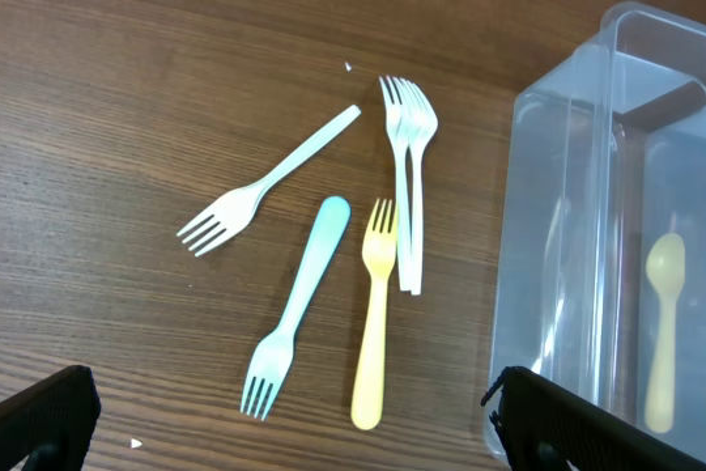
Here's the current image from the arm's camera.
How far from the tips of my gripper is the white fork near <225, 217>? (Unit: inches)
8.1 inches
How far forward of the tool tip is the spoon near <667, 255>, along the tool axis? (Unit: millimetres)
248 millimetres
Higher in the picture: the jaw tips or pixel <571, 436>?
the jaw tips
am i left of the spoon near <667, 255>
yes
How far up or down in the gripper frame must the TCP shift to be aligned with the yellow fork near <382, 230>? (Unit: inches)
down 2.4 inches
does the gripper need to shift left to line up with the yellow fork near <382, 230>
no
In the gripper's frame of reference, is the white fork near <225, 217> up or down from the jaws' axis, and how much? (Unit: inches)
down 1.7 inches
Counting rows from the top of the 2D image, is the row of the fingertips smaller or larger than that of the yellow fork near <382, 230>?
larger
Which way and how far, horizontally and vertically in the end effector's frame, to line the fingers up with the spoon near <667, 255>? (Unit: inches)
right 12.5 inches / down 4.0 inches
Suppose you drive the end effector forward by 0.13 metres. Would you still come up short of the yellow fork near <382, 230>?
yes
